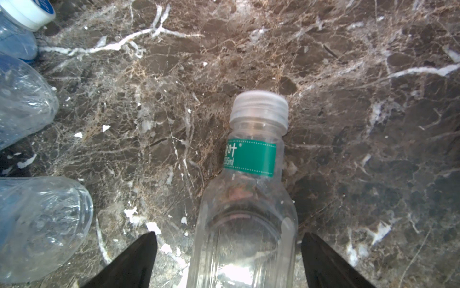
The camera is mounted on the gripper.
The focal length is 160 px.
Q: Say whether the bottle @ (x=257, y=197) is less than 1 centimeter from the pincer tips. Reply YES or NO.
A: NO
